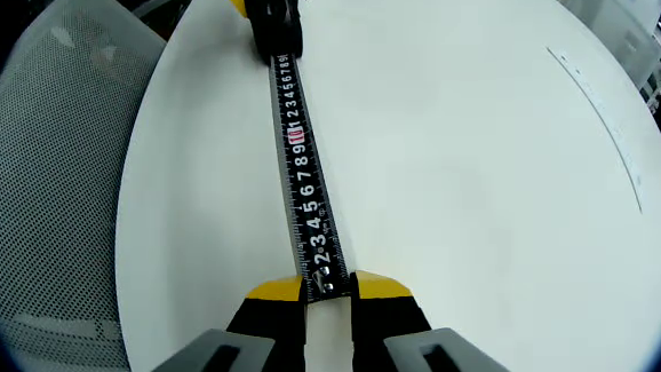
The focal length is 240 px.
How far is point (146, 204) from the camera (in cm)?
15.8
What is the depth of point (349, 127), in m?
0.176
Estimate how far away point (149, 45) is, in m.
0.266
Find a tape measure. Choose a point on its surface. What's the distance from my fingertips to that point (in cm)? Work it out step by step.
Where the fingertips would meet: at (330, 273), depth ≈ 12.5 cm
Tape measure: at (315, 237), depth ≈ 13.1 cm
Forward = object depth − fingertip depth = 13.1 − 12.5 = 0.6 cm
Right of the fingertips ≈ -0.9 cm
Down from the fingertips ≈ -2.0 cm
Total distance = √(forward² + right² + down²) = √(0.6² + (-0.9)² + (-2.0)²) = 2.3 cm
